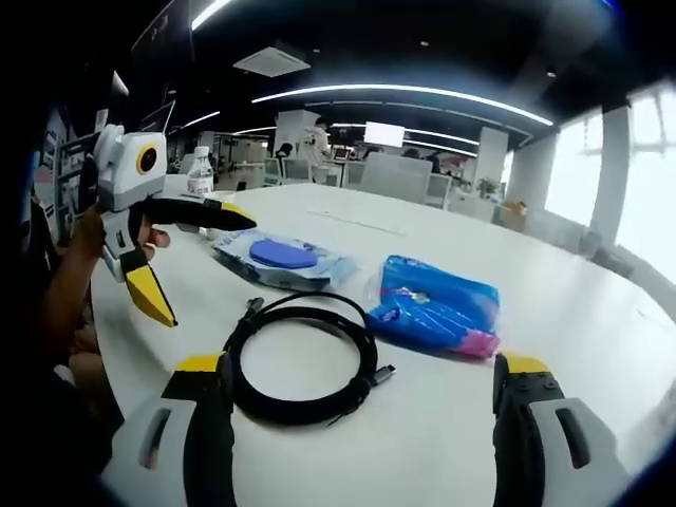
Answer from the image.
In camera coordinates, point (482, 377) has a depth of 0.16 meters.
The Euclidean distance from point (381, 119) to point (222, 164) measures 4.12 meters.
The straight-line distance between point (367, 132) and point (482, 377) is 3.63 meters.
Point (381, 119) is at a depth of 4.75 meters.
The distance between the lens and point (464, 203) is 2.84 meters.
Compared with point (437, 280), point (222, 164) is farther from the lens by 4.30 meters.
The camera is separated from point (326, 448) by 0.10 meters.
